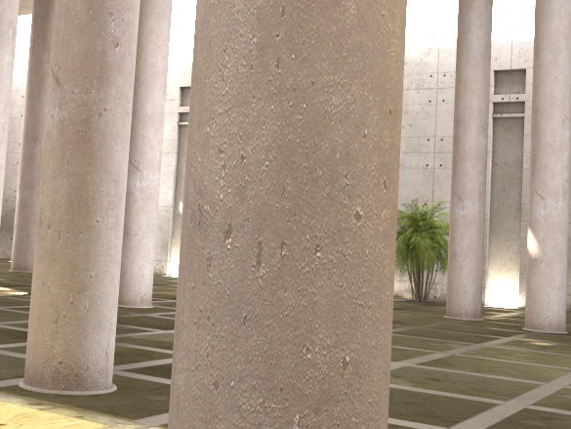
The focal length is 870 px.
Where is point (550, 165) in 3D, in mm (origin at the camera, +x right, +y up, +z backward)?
(5487, 1030, -18504)

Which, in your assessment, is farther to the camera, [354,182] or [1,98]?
[1,98]

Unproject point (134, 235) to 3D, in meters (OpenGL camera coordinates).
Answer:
(-3.02, -0.41, -17.15)

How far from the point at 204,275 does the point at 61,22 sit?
5.41m

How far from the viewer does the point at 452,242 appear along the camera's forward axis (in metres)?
20.7

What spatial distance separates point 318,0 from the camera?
9.53ft

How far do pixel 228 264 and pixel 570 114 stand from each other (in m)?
17.1

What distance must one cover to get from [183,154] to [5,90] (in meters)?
19.3

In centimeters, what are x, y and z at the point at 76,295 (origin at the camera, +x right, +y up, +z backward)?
(-183, -71, -753)

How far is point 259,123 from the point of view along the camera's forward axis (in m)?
2.90

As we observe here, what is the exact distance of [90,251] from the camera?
7.58 m

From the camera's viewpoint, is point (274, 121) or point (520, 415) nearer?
point (274, 121)

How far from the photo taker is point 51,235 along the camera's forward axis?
757 cm

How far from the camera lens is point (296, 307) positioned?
2867mm

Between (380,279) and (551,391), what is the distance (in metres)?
7.61

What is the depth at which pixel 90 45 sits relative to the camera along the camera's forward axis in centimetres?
760

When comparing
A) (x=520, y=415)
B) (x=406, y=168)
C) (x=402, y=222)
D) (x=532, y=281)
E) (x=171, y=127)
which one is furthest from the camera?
(x=171, y=127)

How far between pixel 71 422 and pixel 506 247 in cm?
2282

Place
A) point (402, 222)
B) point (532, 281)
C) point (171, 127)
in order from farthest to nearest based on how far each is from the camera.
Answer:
1. point (171, 127)
2. point (402, 222)
3. point (532, 281)

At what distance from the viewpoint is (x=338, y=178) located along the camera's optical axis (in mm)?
2912

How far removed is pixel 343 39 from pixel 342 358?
1062mm

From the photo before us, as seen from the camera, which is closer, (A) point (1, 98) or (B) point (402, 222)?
(A) point (1, 98)

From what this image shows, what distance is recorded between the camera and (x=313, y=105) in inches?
114
